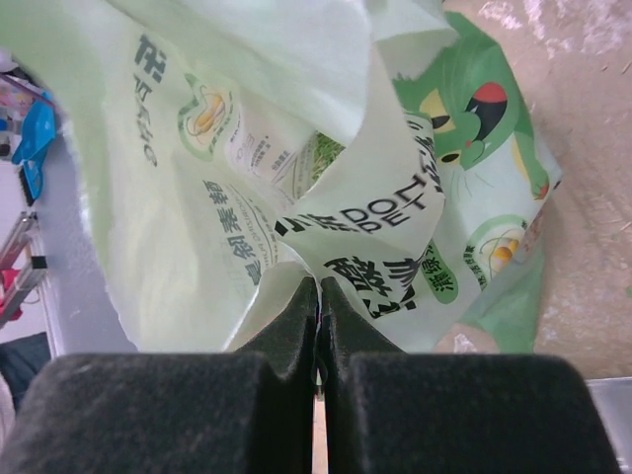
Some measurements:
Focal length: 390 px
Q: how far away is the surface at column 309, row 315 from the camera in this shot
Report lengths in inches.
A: Approx. 4.1 inches.
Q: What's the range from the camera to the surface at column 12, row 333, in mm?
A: Approx. 1036 millimeters.
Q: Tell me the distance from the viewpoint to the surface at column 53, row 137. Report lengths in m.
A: Approx. 0.732 meters.
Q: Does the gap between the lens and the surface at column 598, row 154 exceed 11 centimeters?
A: Yes.
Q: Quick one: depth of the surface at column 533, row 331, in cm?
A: Approx. 25.7 centimeters.
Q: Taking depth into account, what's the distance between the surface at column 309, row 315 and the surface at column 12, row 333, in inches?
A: Approx. 50.1 inches.
